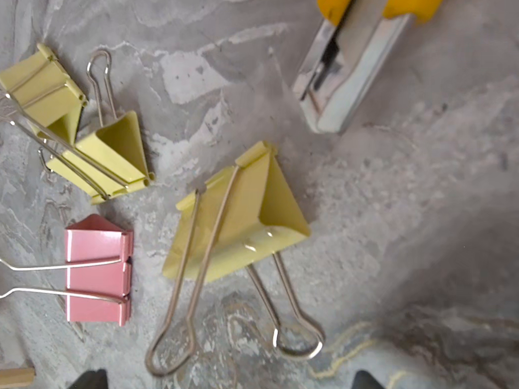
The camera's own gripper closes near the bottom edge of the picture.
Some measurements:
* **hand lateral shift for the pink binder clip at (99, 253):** Left by 6.8cm.
